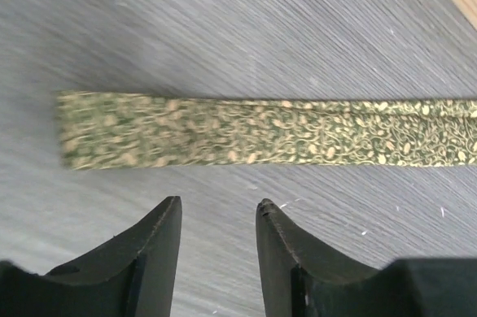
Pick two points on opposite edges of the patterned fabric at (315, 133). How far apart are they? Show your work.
True size ≈ 4.0 cm
Opposite edges: (315, 102), (315, 163)
Size in the image = 163 - 102 = 61 px
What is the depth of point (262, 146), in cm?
21.3
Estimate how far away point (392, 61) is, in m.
0.23
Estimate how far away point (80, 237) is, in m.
0.21
